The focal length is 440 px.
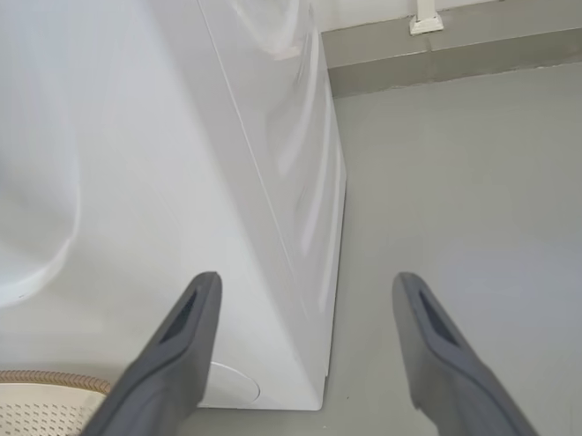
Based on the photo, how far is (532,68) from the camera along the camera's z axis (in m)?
0.883

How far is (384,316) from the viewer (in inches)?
21.00

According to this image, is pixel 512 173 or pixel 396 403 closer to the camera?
pixel 396 403

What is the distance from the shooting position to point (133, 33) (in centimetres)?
19.2

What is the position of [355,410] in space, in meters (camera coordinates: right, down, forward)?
(0.068, 0.202, 0.454)

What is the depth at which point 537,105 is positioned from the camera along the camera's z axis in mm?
793

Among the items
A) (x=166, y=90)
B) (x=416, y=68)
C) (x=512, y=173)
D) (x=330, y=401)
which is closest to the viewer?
(x=166, y=90)

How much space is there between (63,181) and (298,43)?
0.271 meters

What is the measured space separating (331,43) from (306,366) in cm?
81.2

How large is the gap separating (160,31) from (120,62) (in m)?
0.026

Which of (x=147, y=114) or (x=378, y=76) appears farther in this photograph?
(x=378, y=76)

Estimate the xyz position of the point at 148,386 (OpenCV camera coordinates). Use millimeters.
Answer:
(-23, 28, 72)

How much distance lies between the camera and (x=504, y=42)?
2.807 feet

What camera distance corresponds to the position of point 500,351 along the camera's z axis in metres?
0.465

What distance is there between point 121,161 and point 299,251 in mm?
189

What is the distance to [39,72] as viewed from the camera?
23.1cm

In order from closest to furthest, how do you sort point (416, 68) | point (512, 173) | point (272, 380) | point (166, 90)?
point (166, 90)
point (272, 380)
point (512, 173)
point (416, 68)

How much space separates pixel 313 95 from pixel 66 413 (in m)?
0.433

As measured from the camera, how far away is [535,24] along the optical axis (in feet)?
2.873

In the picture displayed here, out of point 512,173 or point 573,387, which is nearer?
point 573,387

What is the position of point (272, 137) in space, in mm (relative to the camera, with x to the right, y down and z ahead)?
(-14, -62, 334)

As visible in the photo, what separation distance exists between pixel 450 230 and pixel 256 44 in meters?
0.421

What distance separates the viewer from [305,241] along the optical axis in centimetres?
41.3
